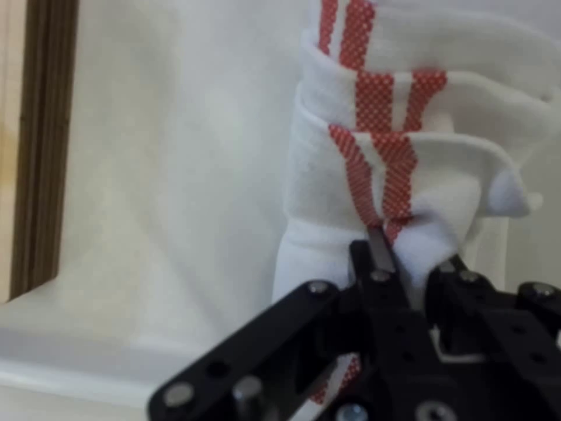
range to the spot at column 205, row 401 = 3.2 inches
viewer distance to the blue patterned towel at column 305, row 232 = no blue patterned towel in this image
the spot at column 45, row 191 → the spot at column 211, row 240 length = 2.9 inches
